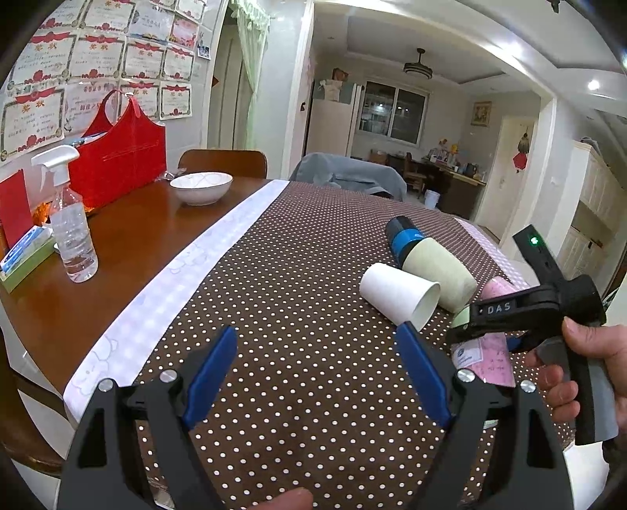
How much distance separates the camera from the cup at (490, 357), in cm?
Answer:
17.4 centimeters
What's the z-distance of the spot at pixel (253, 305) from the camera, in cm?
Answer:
28.6 centimeters
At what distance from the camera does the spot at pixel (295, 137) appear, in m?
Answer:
2.439 meters
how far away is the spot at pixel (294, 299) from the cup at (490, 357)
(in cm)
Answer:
23.9 centimeters
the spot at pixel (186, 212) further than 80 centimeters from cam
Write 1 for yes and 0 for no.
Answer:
0
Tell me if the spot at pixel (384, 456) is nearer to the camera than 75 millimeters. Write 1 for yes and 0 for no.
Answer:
0
